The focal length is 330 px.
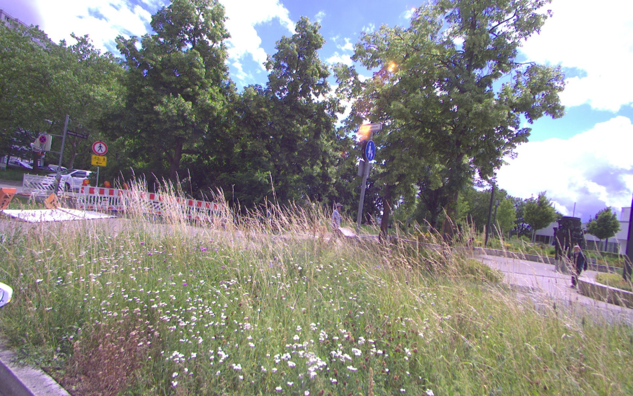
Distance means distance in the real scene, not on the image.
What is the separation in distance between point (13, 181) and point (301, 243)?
34553 millimetres

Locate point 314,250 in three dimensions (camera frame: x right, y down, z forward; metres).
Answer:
(-0.05, 0.67, 5.15)

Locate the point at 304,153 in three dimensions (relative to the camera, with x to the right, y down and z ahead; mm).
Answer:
(-731, -2896, 18277)

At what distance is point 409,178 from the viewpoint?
13.7 metres

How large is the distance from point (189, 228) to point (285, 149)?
46.5 ft

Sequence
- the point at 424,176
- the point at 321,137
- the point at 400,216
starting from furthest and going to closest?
1. the point at 400,216
2. the point at 321,137
3. the point at 424,176

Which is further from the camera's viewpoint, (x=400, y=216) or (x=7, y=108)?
(x=400, y=216)

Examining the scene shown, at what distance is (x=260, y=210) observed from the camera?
16.8 metres

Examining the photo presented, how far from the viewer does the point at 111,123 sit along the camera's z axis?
1544cm

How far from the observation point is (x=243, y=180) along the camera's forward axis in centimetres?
1598

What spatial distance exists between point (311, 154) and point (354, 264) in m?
13.1

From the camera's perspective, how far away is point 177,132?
588 inches

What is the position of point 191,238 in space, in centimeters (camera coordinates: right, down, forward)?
(-204, 49, 522)

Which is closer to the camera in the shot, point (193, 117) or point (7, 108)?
point (193, 117)

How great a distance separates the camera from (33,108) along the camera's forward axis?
2678 centimetres

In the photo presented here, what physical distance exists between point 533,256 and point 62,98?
140 feet

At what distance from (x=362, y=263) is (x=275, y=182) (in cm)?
1355

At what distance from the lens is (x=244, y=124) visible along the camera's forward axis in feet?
55.2

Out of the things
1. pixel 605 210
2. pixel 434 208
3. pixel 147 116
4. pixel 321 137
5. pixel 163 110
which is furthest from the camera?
pixel 605 210

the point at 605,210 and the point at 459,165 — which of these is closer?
the point at 459,165

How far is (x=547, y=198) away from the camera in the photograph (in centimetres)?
3098

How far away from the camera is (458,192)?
11.9 meters

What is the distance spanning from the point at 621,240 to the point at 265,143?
2141 inches
